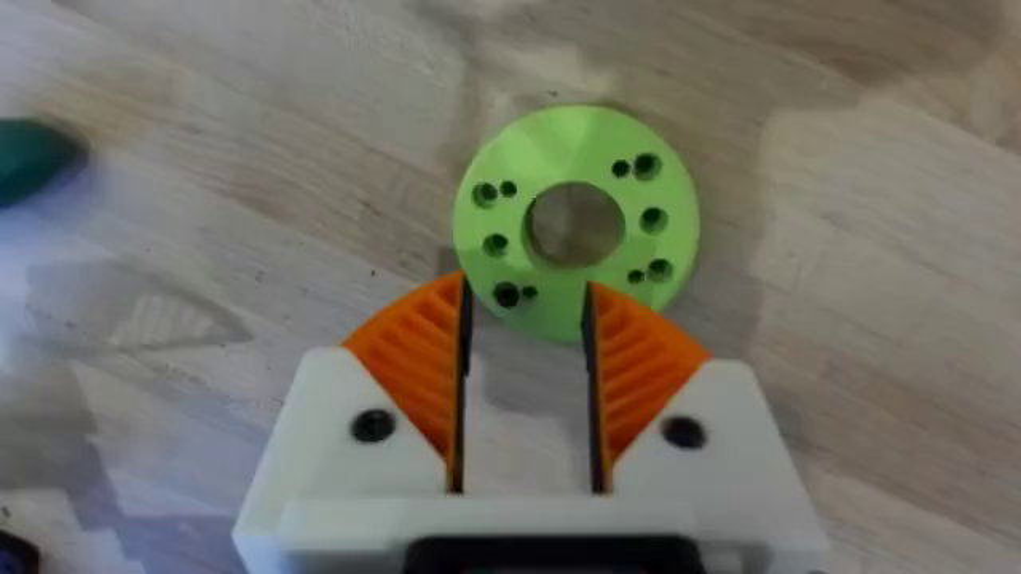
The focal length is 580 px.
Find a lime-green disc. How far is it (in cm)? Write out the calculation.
Position in the image: (576, 144)
Endpoints: (459, 262), (689, 176)
Size in the image = √((689 − 459)² + (262 − 176)²) = 246 px
True size ≈ 8.9 cm
Depth = focal length × true size / size in the image = 580 × 8.9 / 246 = 21.0 cm
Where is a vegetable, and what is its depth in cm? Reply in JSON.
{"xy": [24, 160], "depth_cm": 22.7}
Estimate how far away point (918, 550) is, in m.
0.256
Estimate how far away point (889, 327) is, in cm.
23.0
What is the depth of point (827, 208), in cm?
22.1
